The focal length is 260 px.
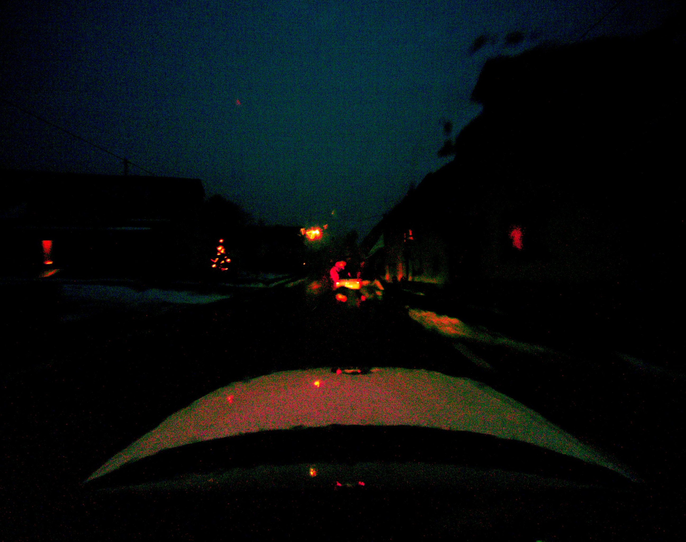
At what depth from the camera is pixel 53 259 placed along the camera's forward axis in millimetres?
19284

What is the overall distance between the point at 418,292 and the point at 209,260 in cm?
2524

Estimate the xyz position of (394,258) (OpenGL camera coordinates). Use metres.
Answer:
(4.62, 1.06, -25.31)

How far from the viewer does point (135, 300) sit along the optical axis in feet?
36.8

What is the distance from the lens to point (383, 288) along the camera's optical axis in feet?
60.5

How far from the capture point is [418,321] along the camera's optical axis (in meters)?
7.27

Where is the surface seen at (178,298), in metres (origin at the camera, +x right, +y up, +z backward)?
(-8.28, -1.40, -12.55)

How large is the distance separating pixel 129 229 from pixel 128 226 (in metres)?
2.39

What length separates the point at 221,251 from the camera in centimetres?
2543

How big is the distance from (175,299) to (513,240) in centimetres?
1561

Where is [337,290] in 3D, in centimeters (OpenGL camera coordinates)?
(-61, -127, -1567)

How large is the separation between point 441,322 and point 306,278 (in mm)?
28705

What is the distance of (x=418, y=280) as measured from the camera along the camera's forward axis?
1866cm

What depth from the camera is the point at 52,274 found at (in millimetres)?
18539

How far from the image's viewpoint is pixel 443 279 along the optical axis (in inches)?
574

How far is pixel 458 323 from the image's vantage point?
6243mm
